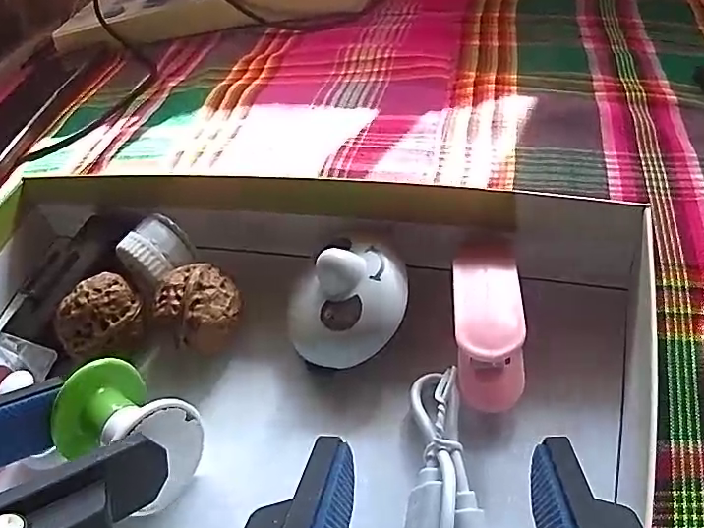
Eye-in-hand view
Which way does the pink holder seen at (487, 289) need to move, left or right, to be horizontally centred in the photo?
left
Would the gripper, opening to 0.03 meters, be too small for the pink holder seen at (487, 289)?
no
